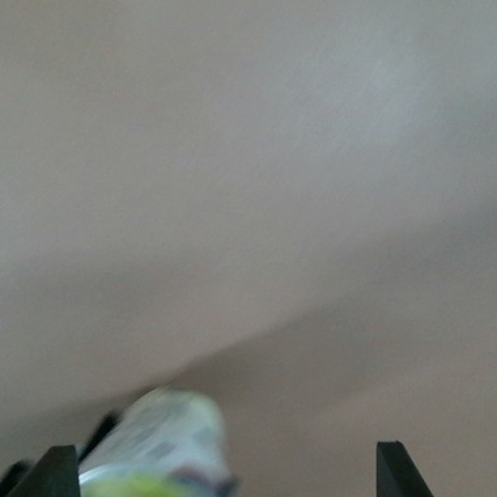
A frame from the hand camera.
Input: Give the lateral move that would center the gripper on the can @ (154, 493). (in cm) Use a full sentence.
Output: For the fingers to line up with the can @ (154, 493), the hand should shift 3.9 centimeters to the left.
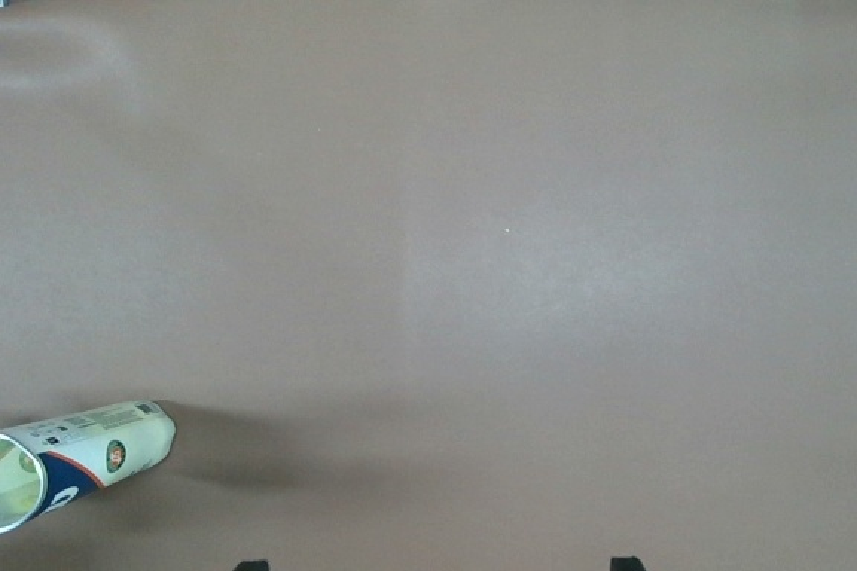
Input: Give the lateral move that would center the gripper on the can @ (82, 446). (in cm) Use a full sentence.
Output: For the fingers to line up with the can @ (82, 446), the hand should shift 31.1 centimeters to the left.
